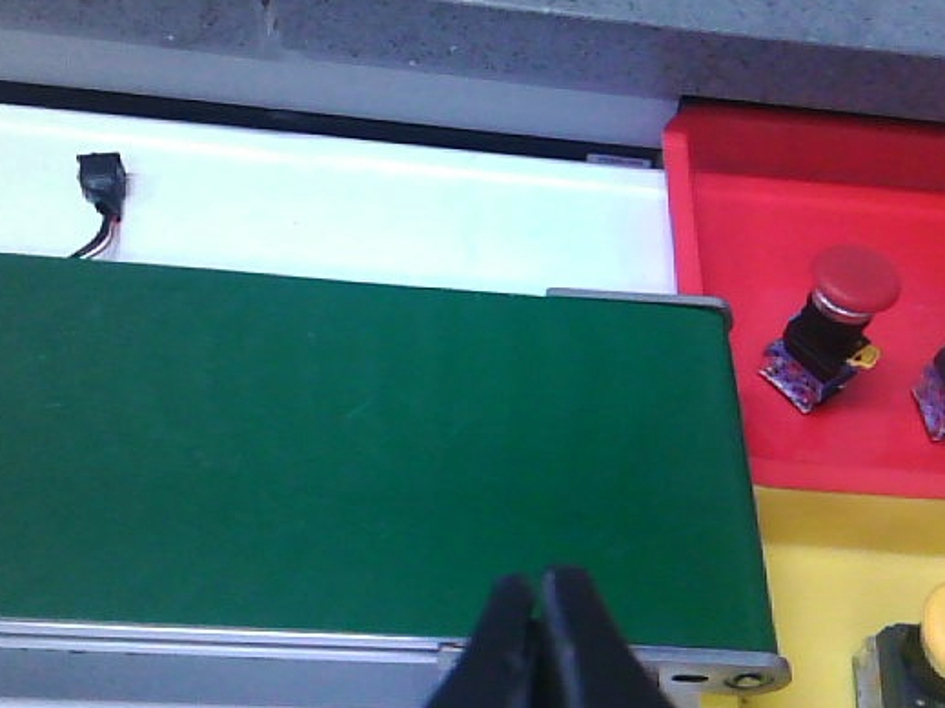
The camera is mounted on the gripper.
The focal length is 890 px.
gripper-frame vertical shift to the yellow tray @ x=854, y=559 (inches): down 5.1
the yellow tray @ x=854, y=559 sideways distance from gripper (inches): right 5.2
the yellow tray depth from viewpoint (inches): 15.2
